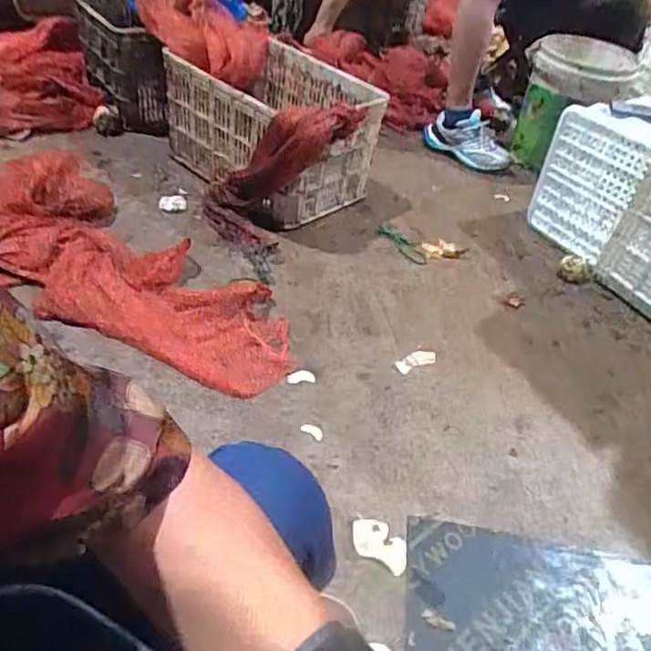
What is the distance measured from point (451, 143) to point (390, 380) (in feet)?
3.377

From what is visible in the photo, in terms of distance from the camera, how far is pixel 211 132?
149.6 centimetres

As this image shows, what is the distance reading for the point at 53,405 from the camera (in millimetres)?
247

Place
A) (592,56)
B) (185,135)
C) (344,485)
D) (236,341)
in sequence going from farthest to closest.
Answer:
1. (592,56)
2. (185,135)
3. (236,341)
4. (344,485)

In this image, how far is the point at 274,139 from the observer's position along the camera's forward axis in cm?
135.4

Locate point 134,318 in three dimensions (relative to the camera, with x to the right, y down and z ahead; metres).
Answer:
(-0.374, -0.013, 1.157)

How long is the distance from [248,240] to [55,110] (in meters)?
0.796

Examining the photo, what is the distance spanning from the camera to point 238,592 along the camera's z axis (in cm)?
30.1

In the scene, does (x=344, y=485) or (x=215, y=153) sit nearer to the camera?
(x=344, y=485)

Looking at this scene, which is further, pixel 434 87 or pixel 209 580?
pixel 434 87

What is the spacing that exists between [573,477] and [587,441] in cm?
8.8

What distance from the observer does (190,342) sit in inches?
44.16

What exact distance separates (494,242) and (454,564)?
3.558 ft

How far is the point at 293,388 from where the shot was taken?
1.085 metres

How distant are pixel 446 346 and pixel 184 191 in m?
0.778

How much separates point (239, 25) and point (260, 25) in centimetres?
7.3

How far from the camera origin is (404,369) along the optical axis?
1.161m

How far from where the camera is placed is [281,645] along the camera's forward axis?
11.30 inches

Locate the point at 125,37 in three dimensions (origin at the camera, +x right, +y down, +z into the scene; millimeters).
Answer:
(-535, -769, 1581)

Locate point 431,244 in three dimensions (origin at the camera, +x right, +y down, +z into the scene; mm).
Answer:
(265, -201, 1474)

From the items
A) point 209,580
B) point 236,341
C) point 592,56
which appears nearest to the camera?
point 209,580

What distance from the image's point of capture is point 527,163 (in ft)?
5.817

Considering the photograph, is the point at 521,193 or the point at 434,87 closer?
the point at 521,193
